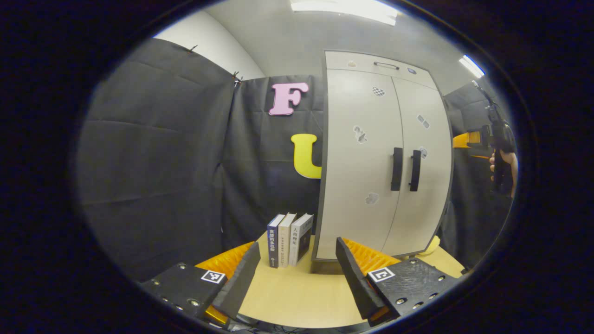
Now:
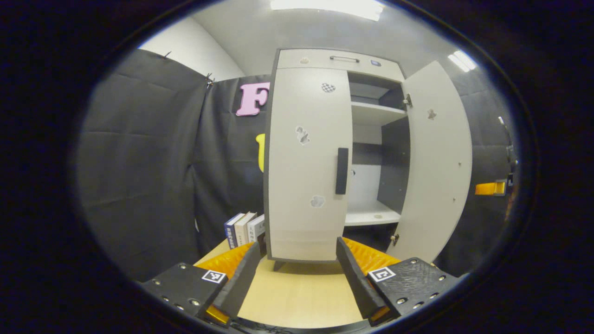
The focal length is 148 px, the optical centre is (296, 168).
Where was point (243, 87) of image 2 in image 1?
[275, 86]
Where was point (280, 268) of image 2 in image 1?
[319, 270]
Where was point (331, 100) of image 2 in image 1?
[382, 103]
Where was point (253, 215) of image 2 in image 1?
[294, 216]
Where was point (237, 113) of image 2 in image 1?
[270, 112]
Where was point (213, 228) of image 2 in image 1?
[240, 229]
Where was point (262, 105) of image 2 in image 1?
[296, 105]
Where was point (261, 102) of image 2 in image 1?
[295, 102]
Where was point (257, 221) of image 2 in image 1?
[301, 222]
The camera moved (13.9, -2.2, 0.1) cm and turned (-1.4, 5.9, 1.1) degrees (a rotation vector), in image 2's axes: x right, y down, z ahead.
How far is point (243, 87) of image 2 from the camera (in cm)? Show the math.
Match in image 1: (275, 86)
Lens distortion: too large to triangulate
Depth: about 102.7 cm
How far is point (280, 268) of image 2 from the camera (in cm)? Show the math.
Match in image 1: (319, 270)
Lens distortion: too large to triangulate
Depth: about 57.6 cm
